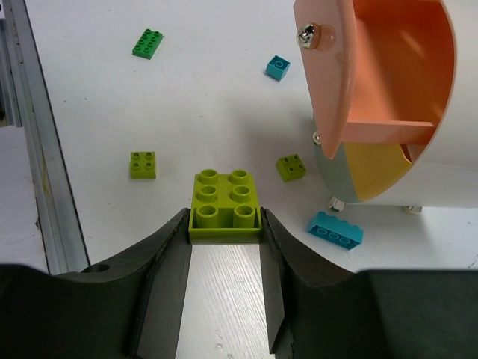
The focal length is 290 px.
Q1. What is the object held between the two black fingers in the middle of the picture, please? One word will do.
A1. Brick

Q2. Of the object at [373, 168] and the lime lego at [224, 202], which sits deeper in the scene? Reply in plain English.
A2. Of the object at [373, 168] and the lime lego at [224, 202], the camera is farther from the object at [373, 168].

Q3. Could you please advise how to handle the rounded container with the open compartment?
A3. Steady its body and move gently.

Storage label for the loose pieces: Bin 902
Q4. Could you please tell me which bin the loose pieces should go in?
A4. The loose pieces should go in bin 902.

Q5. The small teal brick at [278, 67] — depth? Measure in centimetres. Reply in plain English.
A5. The small teal brick at [278, 67] lies at roughly 51.9 cm from the camera.

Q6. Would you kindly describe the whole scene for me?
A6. A black gripper holds a lime toy brick above a pale surface. More green, lime and teal bricks are scattered around it. A rounded white container with orange and yellow parts stands at the upper right.

